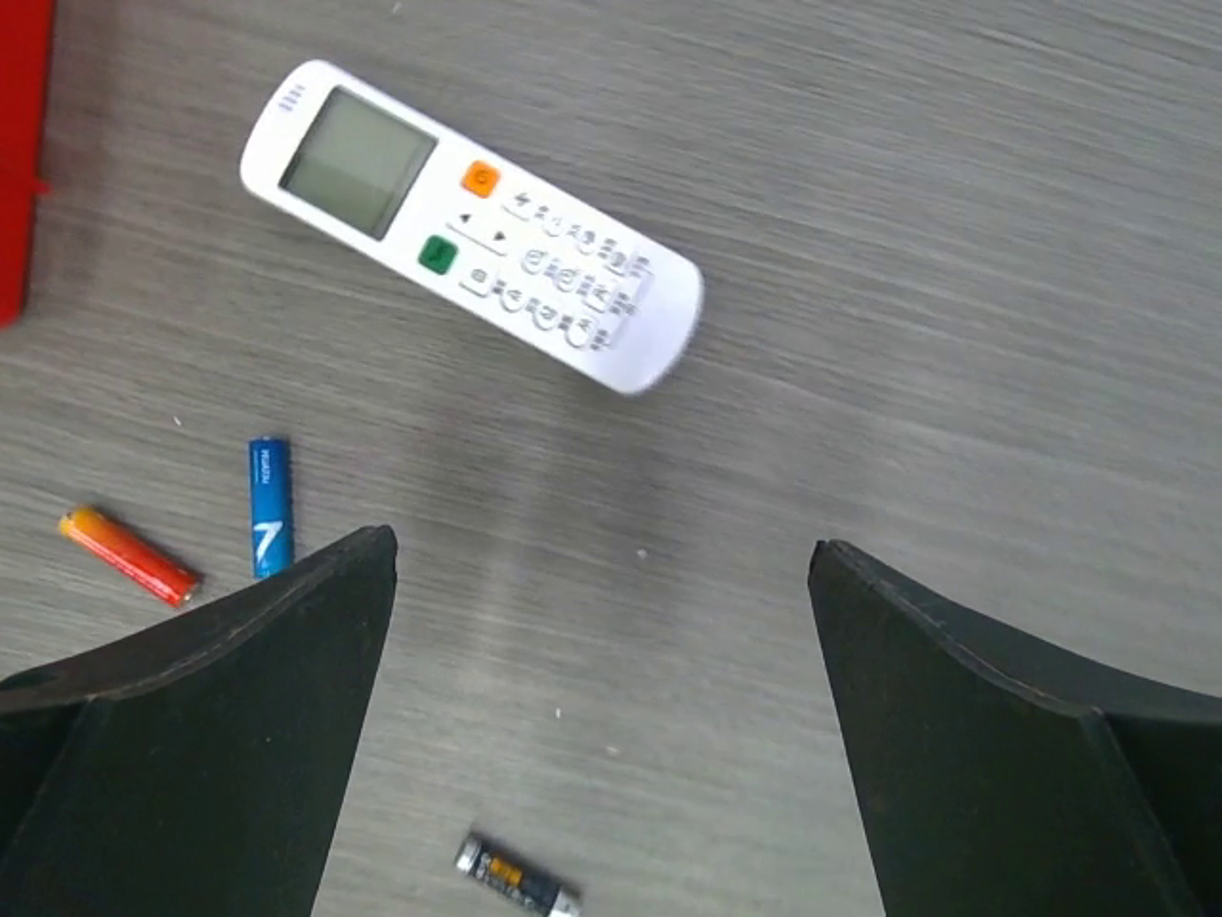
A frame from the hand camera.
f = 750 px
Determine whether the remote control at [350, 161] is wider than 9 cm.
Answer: nope
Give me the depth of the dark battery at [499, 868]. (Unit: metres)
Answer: around 0.228 m
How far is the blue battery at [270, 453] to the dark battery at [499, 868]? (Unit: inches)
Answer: around 5.7 in
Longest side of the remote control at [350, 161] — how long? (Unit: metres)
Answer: around 0.144 m
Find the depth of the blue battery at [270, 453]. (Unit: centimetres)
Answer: around 22.8 cm
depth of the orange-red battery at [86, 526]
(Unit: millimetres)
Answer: around 223 mm
